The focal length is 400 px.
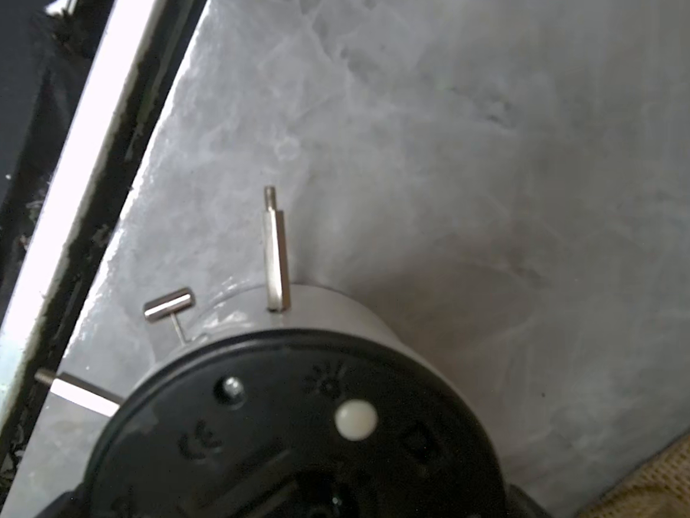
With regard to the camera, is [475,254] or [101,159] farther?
[475,254]

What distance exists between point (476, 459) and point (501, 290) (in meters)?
0.057

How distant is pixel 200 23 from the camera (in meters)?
0.098

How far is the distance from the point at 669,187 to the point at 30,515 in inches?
8.51

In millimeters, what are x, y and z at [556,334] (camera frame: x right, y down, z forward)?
(61, 22, 129)

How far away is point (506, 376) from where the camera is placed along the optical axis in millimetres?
129

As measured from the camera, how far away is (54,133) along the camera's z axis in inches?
3.75

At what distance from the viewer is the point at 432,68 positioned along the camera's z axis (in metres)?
0.109

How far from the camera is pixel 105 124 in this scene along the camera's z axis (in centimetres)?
9.7

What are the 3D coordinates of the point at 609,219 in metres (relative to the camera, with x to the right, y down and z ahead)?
(0.071, -0.009, 0.125)

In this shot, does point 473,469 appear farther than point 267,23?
No

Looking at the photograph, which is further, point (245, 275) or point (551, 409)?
point (551, 409)

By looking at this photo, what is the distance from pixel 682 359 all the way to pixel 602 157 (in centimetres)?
6.5

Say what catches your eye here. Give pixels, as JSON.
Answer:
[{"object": "clock", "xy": [291, 474]}]

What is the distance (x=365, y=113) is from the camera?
0.355 ft

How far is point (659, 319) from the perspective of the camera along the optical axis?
0.436 ft

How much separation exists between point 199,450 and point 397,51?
0.322 ft

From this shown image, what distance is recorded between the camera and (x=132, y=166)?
10.1cm
